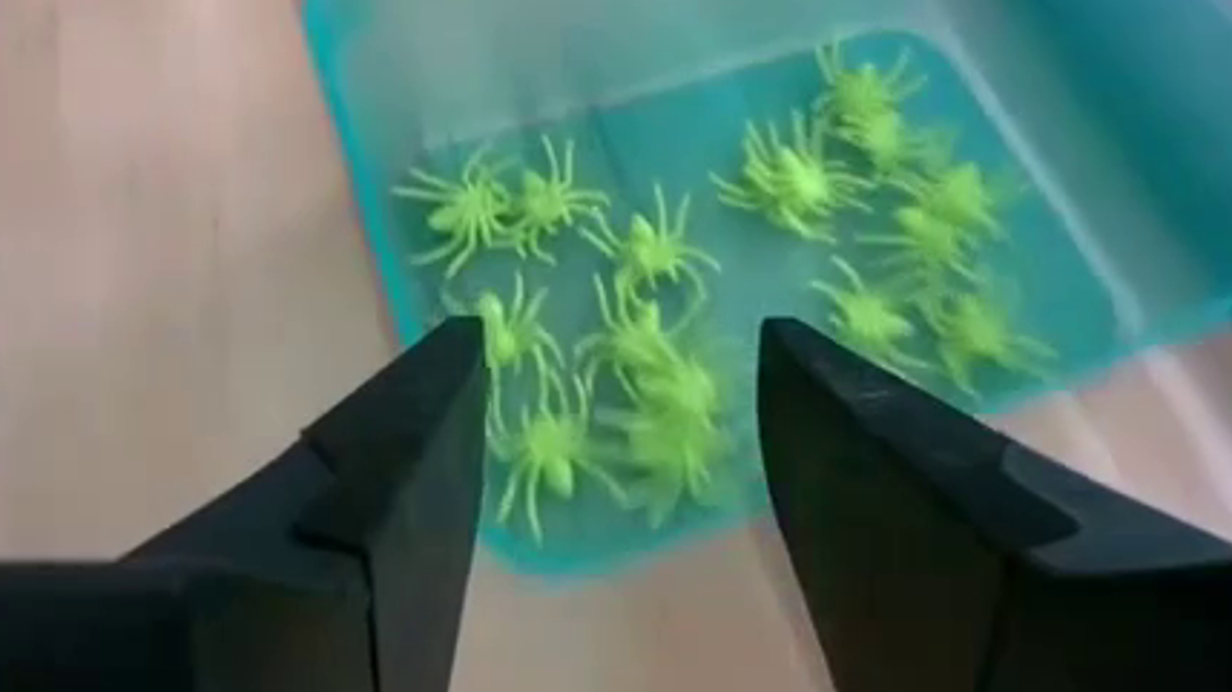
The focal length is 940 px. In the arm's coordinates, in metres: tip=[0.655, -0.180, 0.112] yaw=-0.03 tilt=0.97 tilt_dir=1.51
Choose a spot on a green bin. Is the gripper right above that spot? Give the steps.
Green bin: pixel (1135, 76)
Spot straight below the gripper: (581, 585)
Offset right in the image: about 0.126 m
Offset up in the image: about 0.103 m
Image right, in the arm's axes = (cos(yaw), sin(yaw)) = (cos(-0.03), sin(-0.03)) = (1.000, -0.030)
Image up, in the arm's axes = (-sin(yaw), cos(yaw)) = (0.030, 1.000)
Move = offset right * image right + offset up * image up = 0.126 * (1.000, -0.030) + 0.103 * (0.030, 1.000) = (0.129, 0.099) m
Goal = tip + move = (0.655, -0.180) + (0.129, 0.099) = (0.784, -0.081) m
Distance to move = sqrt(0.129^2 + 0.099^2) = 0.163 m
Lined up (within 0.02 m)? 0.163 >= 0.02, so no
